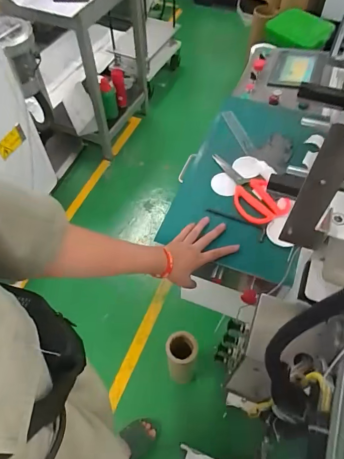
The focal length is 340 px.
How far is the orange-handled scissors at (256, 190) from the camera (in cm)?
74.2
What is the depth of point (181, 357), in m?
1.15
